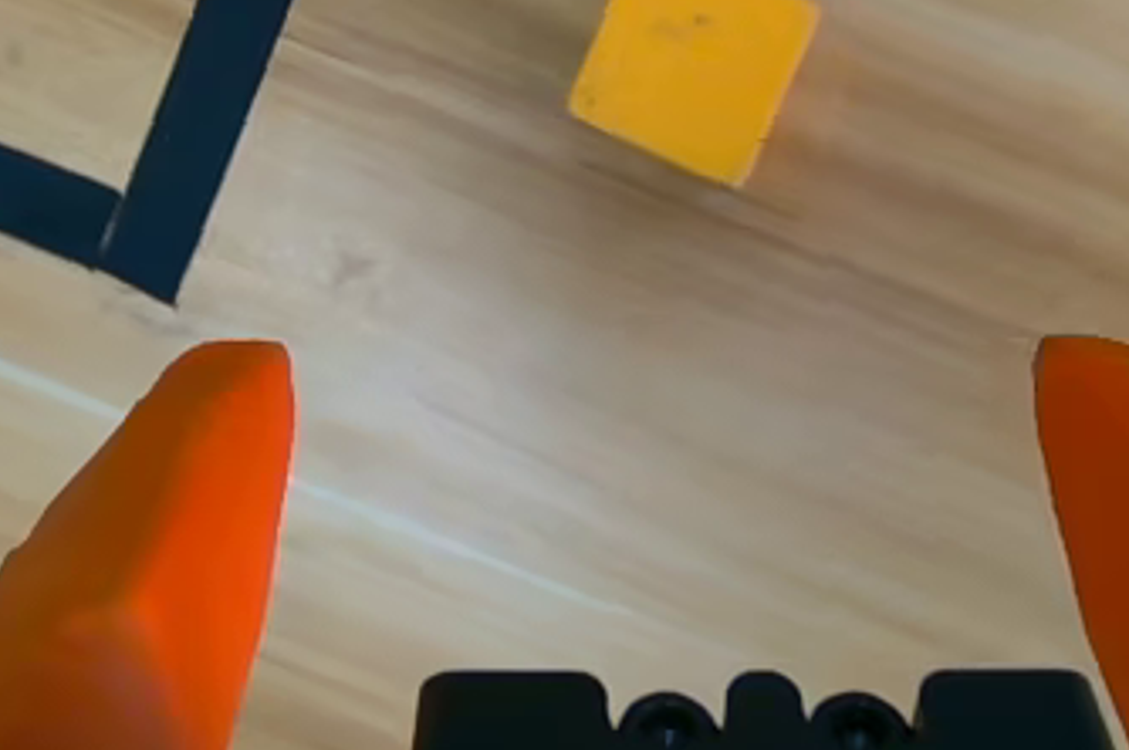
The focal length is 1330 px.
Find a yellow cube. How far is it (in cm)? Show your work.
Pixel: (698, 45)
Opposite edges: (607, 20), (783, 99)
Size in the image = √((783 − 607)² + (99 − 20)²) = 193 px
Actual size ≈ 3.9 cm
Distance from the camera = focal length × actual size ÷ size in the image = 1330 × 3.9 ÷ 193 = 26.9 cm
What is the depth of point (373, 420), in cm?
31.4
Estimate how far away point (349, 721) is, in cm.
32.6
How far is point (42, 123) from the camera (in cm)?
30.1
